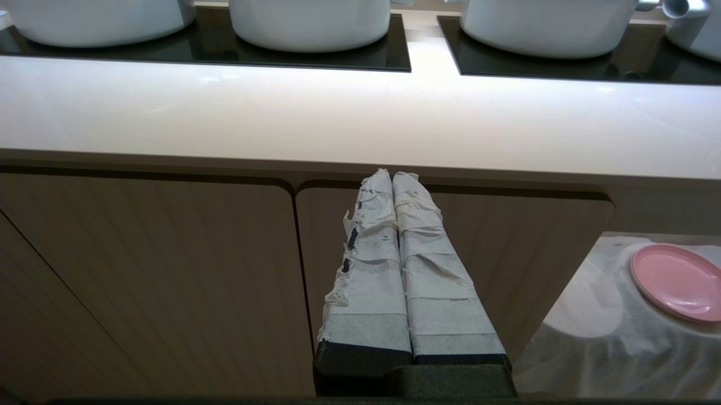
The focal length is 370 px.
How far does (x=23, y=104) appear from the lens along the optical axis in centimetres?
51.2

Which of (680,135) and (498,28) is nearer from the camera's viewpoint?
(680,135)

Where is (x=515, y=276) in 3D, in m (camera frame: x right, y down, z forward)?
(0.235, 0.103, 0.555)

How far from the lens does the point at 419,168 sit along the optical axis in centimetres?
42.6

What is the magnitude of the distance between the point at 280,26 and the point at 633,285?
927 millimetres

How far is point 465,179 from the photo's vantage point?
447mm

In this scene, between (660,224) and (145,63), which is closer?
(660,224)

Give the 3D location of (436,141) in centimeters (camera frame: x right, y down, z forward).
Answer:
(9.7, -8.5, 46.7)

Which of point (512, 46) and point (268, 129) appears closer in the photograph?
point (268, 129)

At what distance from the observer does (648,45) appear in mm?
778

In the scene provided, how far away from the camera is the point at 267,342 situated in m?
0.713

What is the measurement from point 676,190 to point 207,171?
1.876ft

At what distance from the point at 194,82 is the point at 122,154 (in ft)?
0.654

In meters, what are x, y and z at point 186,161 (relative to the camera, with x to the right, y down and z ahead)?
(-0.205, -0.056, 0.431)

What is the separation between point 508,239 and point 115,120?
552mm

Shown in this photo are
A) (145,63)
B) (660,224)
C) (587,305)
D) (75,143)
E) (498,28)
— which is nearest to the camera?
(75,143)

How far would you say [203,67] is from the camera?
62.2cm

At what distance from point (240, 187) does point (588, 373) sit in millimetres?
813

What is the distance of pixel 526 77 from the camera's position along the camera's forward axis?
24.84 inches

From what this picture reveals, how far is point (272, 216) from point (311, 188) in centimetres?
7.3

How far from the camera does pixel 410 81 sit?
60.4cm

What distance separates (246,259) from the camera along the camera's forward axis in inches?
21.38

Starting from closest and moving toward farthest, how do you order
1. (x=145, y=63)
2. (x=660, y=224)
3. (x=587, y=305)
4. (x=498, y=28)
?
(x=660, y=224) < (x=145, y=63) < (x=498, y=28) < (x=587, y=305)
